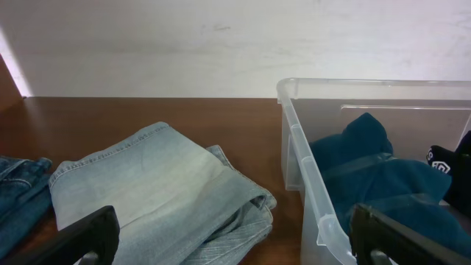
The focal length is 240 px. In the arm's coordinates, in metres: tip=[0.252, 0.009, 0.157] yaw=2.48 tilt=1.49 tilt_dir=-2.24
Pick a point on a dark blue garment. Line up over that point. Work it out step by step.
Dark blue garment: at (25, 195)
Where the gripper would land: below the picture
Offset right in the picture ≈ -0.246 m
Offset up in the picture ≈ 0.137 m
Picture right, in the arm's axes = (cos(yaw), sin(yaw)) = (cos(2.48), sin(2.48)) = (-0.789, 0.614)
Picture up, in the arm's axes = (-sin(yaw), cos(yaw)) = (-0.614, -0.789)
Move = offset right × picture right + offset up × picture up = -0.246 × (-0.789, 0.614) + 0.137 × (-0.614, -0.789) = (0.110, -0.259) m
New position = tip + move = (0.252, 0.009) + (0.110, -0.259) = (0.362, -0.250) m
Length of the move = √(0.110² + (-0.259)²) = 0.281 m
Lined up before moving (within 0.02 m)? 0.281 ≥ 0.02, so no
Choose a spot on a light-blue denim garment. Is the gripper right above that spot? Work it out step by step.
Light-blue denim garment: at (192, 208)
Where the gripper would land: below the picture
Offset right in the picture ≈ -0.047 m
Offset up in the picture ≈ 0.121 m
Picture right, in the arm's axes = (cos(yaw), sin(yaw)) = (cos(2.48), sin(2.48)) = (-0.789, 0.614)
Picture up, in the arm's axes = (-sin(yaw), cos(yaw)) = (-0.614, -0.789)
Move = offset right × picture right + offset up × picture up = -0.047 × (-0.789, 0.614) + 0.121 × (-0.614, -0.789) = (-0.037, -0.124) m
New position = tip + move = (0.252, 0.009) + (-0.037, -0.124) = (0.215, -0.115) m
Length of the move = √((-0.037)² + (-0.124)²) = 0.129 m
Lined up (within 0.02 m)? 0.129 ≥ 0.02, so no
